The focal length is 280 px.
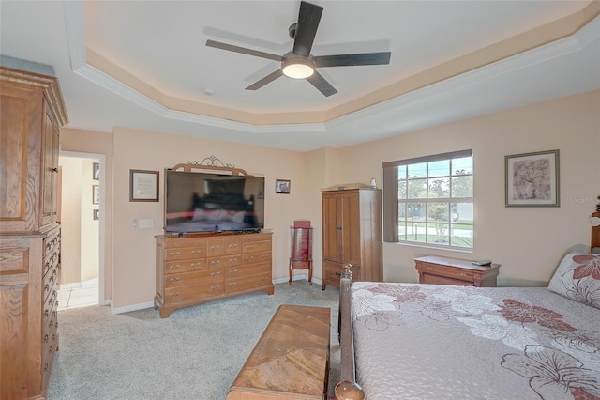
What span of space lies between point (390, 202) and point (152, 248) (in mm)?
3597

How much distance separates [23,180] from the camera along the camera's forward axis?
1907mm

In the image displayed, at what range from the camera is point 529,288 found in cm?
246

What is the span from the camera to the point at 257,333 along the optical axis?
3172 millimetres

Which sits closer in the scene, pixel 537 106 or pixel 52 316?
pixel 52 316

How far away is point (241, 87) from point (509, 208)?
3336mm

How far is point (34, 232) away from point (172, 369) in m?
1.55

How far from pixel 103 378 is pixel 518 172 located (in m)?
4.45

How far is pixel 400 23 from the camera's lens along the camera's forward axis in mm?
2119

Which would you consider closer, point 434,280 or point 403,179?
point 434,280

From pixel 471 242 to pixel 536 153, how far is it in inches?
49.2

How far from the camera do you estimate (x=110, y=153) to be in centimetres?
408

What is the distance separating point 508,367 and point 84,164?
6081 millimetres

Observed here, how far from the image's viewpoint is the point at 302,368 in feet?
5.28

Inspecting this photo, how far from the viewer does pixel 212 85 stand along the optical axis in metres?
3.23

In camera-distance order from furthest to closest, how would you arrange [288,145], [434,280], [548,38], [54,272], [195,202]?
1. [288,145]
2. [195,202]
3. [434,280]
4. [54,272]
5. [548,38]

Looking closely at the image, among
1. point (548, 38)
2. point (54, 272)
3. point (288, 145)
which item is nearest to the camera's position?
point (548, 38)

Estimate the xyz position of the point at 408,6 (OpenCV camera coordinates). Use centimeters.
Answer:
(74, -132, 194)

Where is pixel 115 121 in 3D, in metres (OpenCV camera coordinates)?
(-2.30, -0.98, 3.54)

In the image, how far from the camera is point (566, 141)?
2.78 metres

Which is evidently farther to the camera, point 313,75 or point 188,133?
point 188,133

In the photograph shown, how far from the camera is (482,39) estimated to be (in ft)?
7.63

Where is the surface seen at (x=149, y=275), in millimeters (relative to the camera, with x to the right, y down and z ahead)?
(-2127, 1067, 4012)
